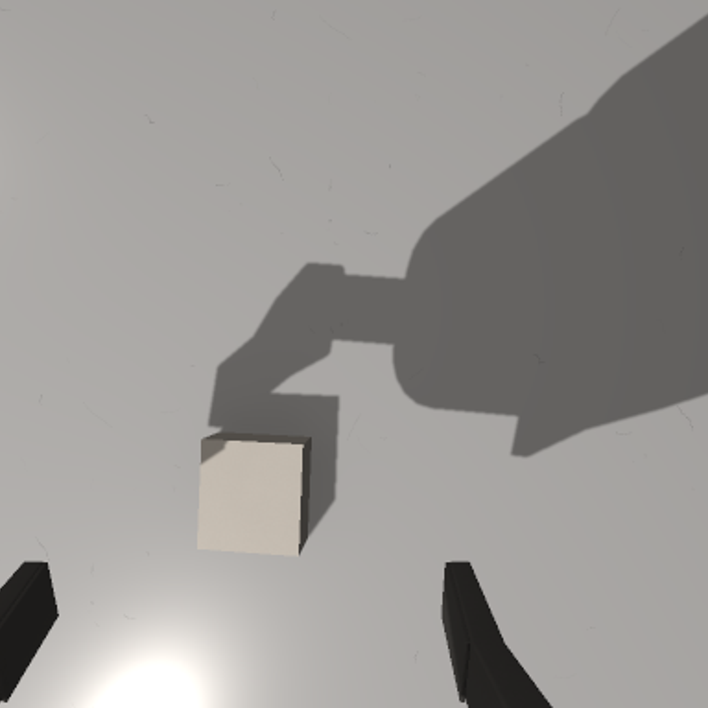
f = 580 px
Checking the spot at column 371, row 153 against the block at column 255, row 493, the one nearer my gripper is the block at column 255, row 493.
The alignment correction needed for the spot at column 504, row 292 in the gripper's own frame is 75 millimeters to the right and 57 millimeters up.
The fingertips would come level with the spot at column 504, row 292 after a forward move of 68 millimeters.
